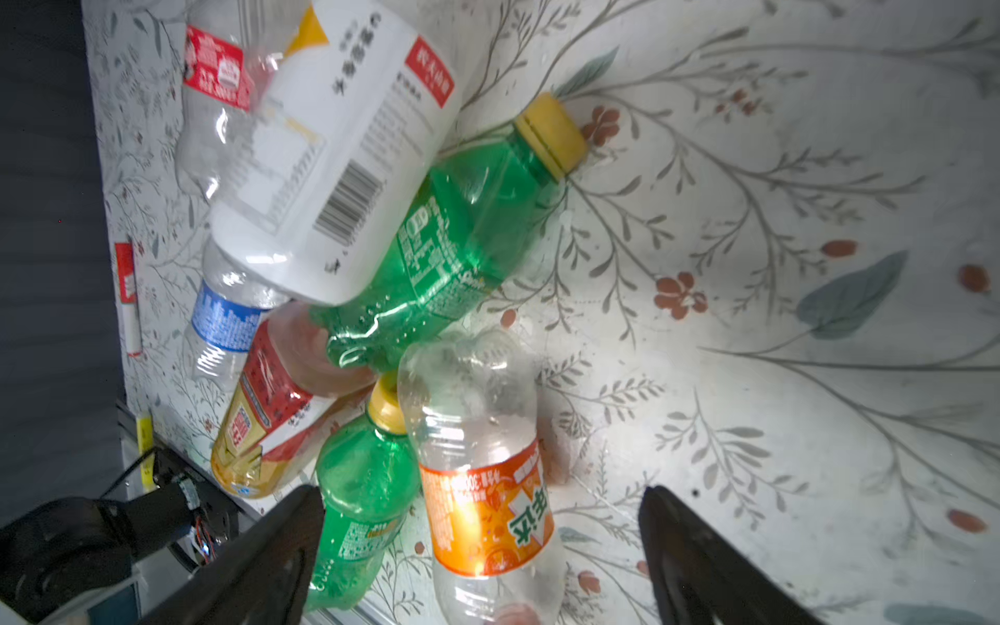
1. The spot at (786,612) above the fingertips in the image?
No.
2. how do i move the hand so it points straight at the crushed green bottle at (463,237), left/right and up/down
Left by 6 millimeters, up by 45 millimeters.
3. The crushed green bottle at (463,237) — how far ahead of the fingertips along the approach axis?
Approximately 82 millimeters.
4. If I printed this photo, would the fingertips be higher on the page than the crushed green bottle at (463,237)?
No.
